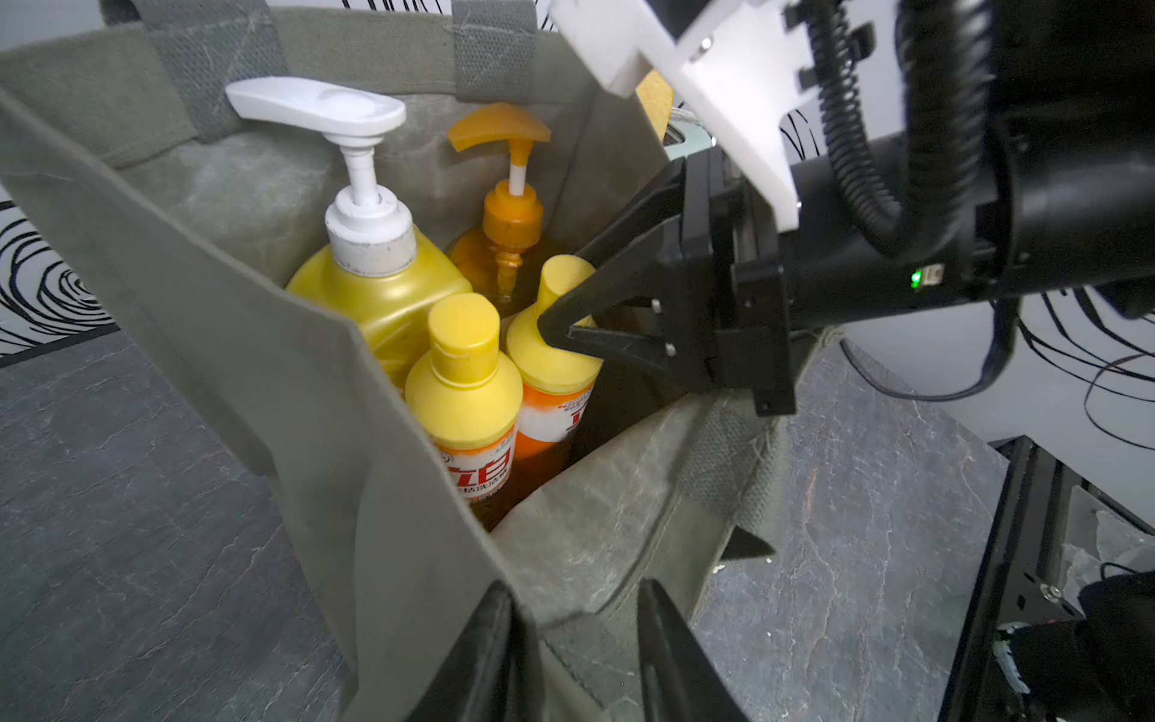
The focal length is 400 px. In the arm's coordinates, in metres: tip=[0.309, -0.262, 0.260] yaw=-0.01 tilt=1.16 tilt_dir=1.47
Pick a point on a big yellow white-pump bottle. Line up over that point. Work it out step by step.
Big yellow white-pump bottle: pixel (374, 281)
Spot straight below the gripper: (503, 676)
Offset right in the image: about -0.084 m
Offset up in the image: about 0.121 m
Image right, in the arm's axes = (cos(yaw), sin(yaw)) = (cos(-0.01), sin(-0.01)) = (1.000, -0.010)
Image up, in the arm's axes = (-sin(yaw), cos(yaw)) = (0.010, 1.000)
Move = offset right * image right + offset up * image up = -0.084 * (1.000, -0.010) + 0.121 * (0.010, 1.000) = (-0.083, 0.122) m
New position = tip + move = (0.309, -0.262) + (-0.083, 0.122) = (0.226, -0.140) m
Distance to move = sqrt((-0.083)^2 + 0.122^2) = 0.148 m
Lined up before the move (within 0.02 m)? 0.148 >= 0.02, so no
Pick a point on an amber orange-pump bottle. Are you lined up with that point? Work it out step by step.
Amber orange-pump bottle: pixel (505, 219)
Spot straight below the gripper: (503, 676)
Offset right in the image: about -0.032 m
Offset up in the image: about 0.186 m
Image right, in the arm's axes = (cos(yaw), sin(yaw)) = (cos(-0.01), sin(-0.01)) = (1.000, -0.010)
Image up, in the arm's axes = (-sin(yaw), cos(yaw)) = (0.010, 1.000)
Move = offset right * image right + offset up * image up = -0.032 * (1.000, -0.010) + 0.186 * (0.010, 1.000) = (-0.030, 0.186) m
New position = tip + move = (0.309, -0.262) + (-0.030, 0.186) = (0.279, -0.076) m
Distance to move = sqrt((-0.030)^2 + 0.186^2) = 0.188 m
Lined up (within 0.02 m)? 0.188 >= 0.02, so no
